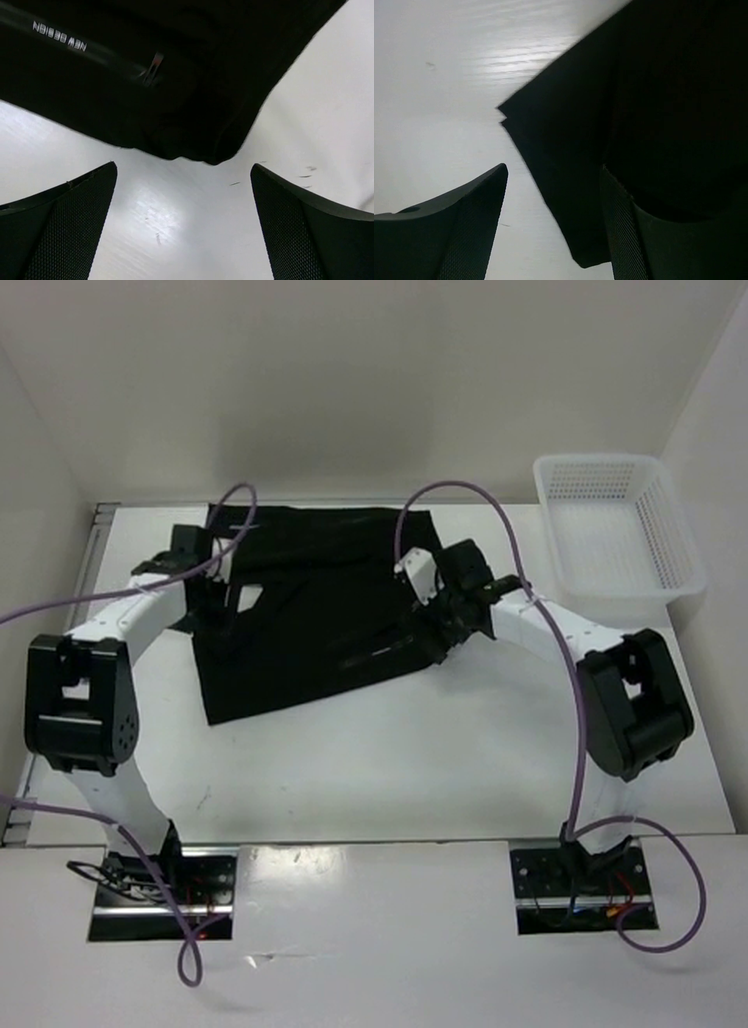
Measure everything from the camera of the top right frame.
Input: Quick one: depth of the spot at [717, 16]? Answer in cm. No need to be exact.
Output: 14 cm
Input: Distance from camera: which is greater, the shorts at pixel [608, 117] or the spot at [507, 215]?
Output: The spot at [507, 215]
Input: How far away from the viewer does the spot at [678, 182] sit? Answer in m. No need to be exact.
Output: 0.19 m
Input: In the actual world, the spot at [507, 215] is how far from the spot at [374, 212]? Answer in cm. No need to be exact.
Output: 17 cm
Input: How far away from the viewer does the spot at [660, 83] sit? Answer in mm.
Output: 163 mm
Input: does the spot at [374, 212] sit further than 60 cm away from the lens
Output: No
